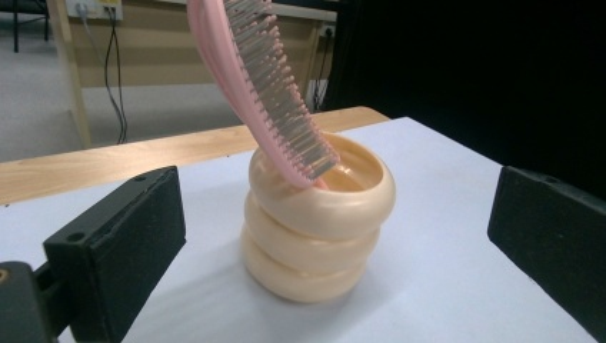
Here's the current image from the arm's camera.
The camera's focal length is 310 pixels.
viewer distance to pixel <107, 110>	1785 mm
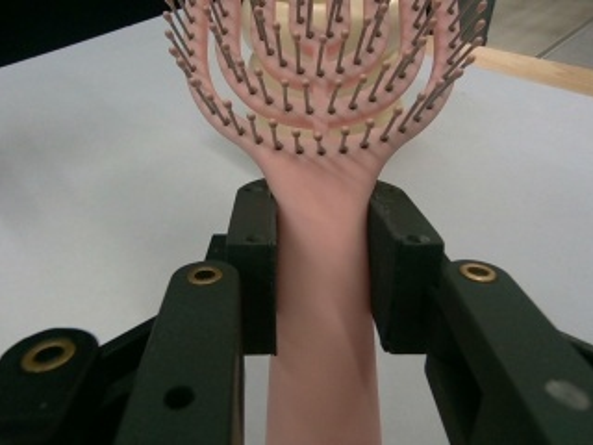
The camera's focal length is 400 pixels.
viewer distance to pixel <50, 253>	231 mm
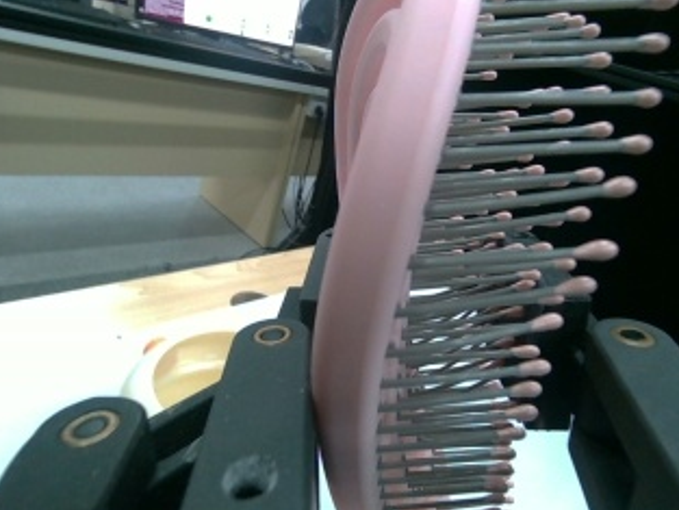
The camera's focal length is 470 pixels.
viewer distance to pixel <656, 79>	970 mm
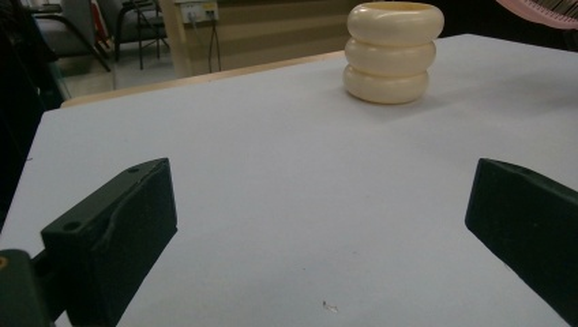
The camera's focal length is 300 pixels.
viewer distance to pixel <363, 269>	163 mm
